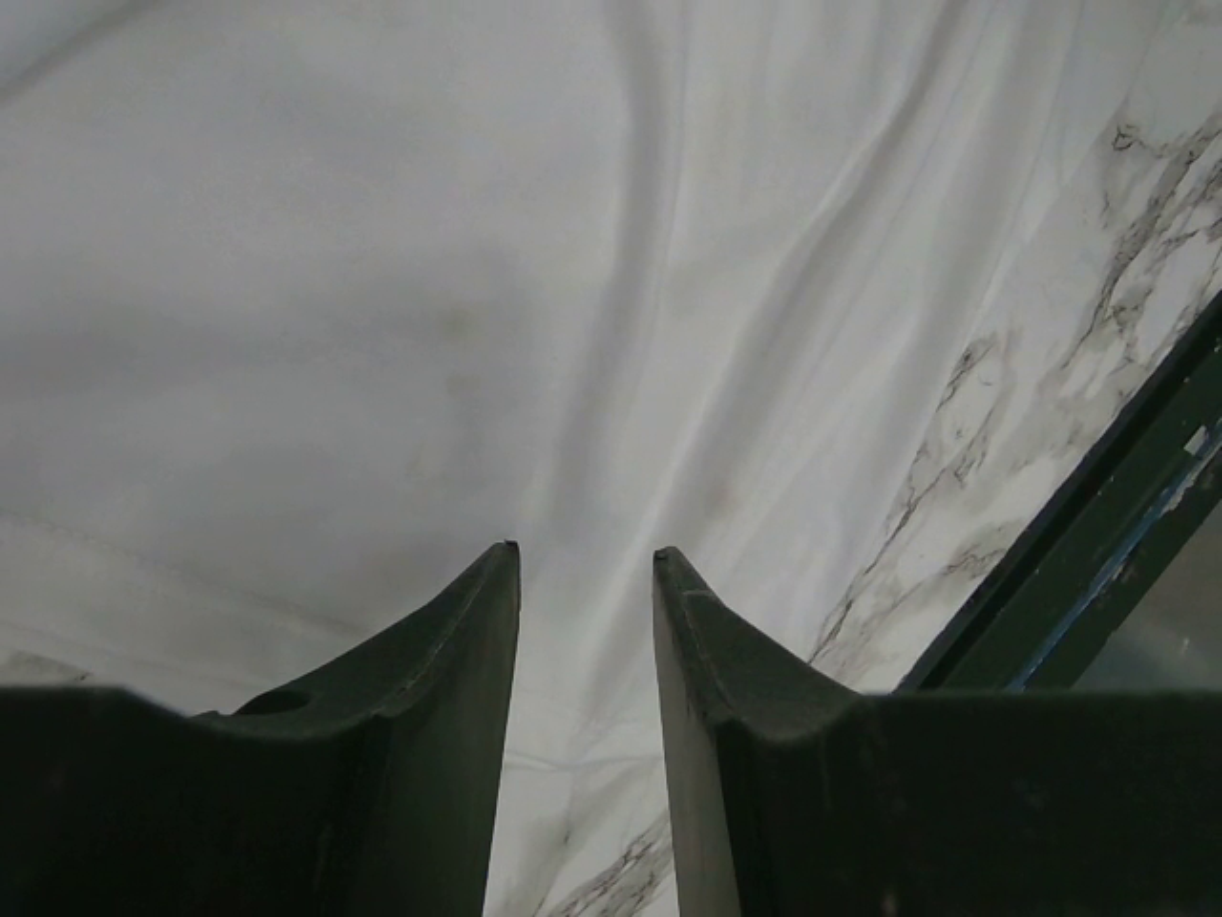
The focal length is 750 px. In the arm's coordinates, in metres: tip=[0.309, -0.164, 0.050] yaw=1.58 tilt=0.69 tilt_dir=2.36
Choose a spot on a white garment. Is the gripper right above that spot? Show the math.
White garment: at (384, 287)
Where the gripper would land: (515, 497)
Error right in the image: about -0.025 m
Error up in the image: about 0.052 m
Image right, in the arm's axes = (cos(yaw), sin(yaw)) = (cos(1.58), sin(1.58)) = (-0.009, 1.000)
Image up, in the arm's axes = (-sin(yaw), cos(yaw)) = (-1.000, -0.009)
Move = error right * image right + error up * image up = -0.025 * (-0.009, 1.000) + 0.052 * (-1.000, -0.009) = (-0.052, -0.025) m
Target = tip + move = (0.309, -0.164) + (-0.052, -0.025) = (0.257, -0.189) m
Distance to move = sqrt((-0.052)^2 + (-0.025)^2) = 0.058 m
Lined up (within 0.02 m)? 0.058 >= 0.02, so no
